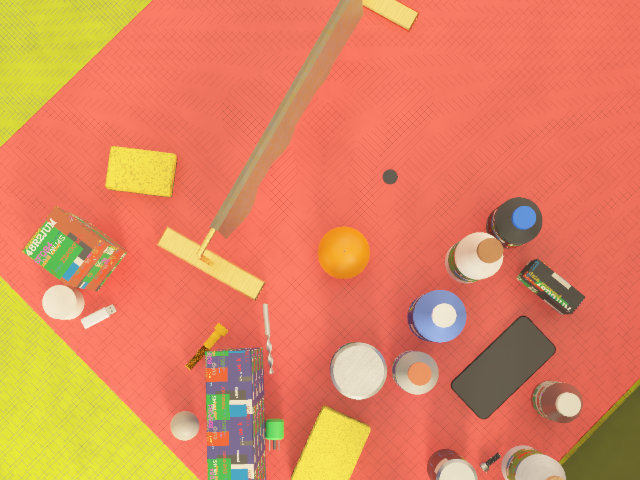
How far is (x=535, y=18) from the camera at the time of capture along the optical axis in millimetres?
1624

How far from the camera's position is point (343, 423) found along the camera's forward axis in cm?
153.8

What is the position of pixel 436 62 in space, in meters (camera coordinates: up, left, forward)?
(0.254, -0.167, 1.618)

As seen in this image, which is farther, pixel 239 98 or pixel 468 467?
pixel 239 98

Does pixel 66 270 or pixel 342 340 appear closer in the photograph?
pixel 66 270

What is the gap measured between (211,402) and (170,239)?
355 mm

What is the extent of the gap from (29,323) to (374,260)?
1064 mm

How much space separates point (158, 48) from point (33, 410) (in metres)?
1.053

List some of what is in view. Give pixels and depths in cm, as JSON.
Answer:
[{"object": "bottle", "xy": [415, 372], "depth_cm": 145.5}, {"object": "cylinder", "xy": [63, 302], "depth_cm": 153.7}]

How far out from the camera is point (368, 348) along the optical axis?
1.475m

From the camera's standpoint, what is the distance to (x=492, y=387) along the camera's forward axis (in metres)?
1.572

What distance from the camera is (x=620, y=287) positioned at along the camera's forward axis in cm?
159.2

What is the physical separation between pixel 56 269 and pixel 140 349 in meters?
0.235

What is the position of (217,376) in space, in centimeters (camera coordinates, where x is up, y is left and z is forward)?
(-15.7, 11.8, 129.9)

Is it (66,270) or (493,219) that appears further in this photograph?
(493,219)

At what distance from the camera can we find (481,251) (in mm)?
1364

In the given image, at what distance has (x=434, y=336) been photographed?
146.2 centimetres

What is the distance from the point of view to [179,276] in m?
1.593
